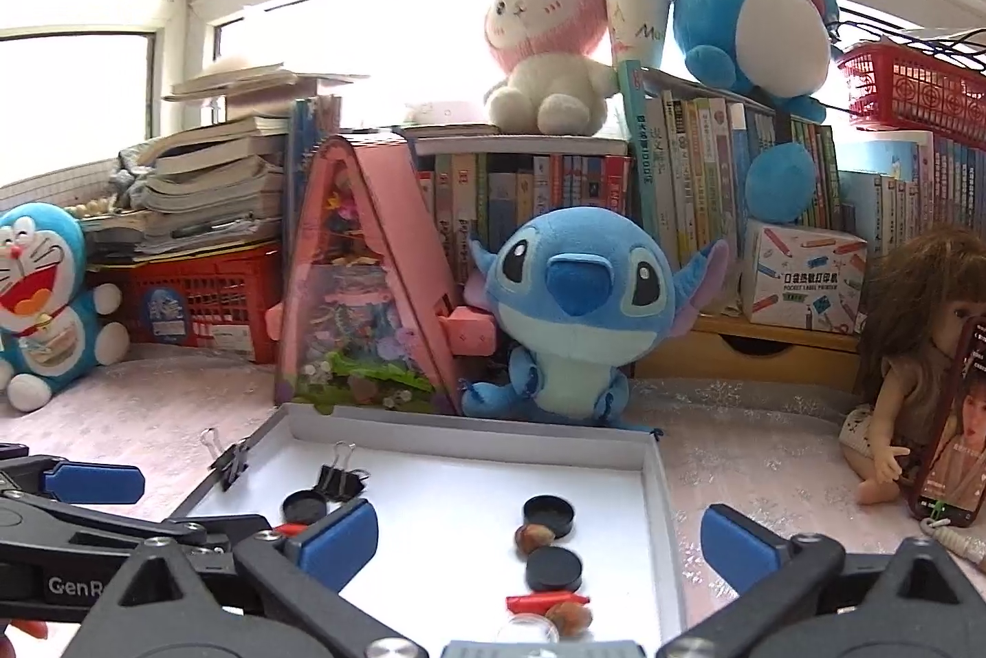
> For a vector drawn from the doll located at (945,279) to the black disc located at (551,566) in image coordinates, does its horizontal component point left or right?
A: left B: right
A
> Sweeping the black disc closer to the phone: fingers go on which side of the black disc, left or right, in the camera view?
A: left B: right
A
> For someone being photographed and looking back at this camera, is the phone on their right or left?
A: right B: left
B
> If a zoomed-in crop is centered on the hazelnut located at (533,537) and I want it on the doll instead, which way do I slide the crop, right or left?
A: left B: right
B
